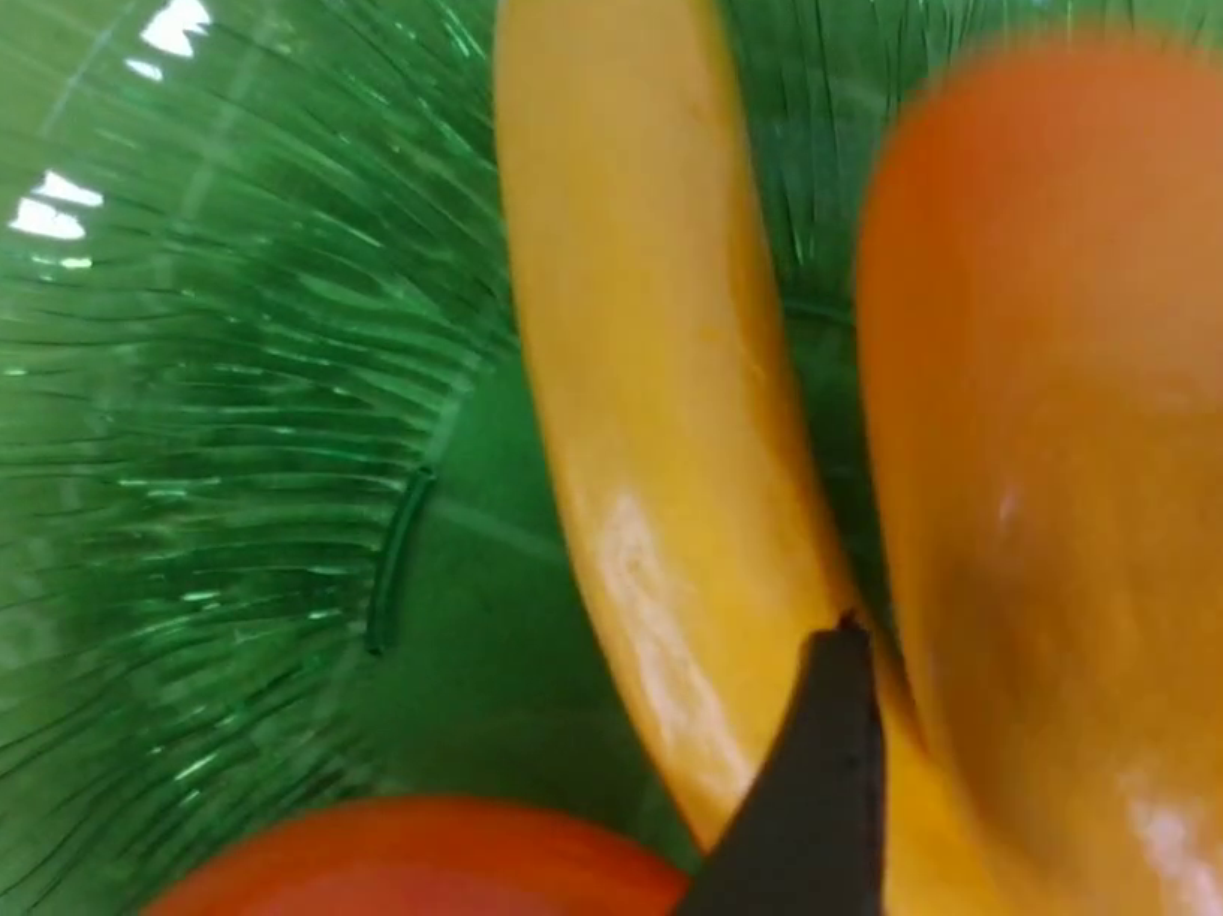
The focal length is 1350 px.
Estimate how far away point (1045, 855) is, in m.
0.125
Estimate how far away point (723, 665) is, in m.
0.138
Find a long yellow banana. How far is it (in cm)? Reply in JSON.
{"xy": [708, 566], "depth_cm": 13.9}
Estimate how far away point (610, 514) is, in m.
0.142
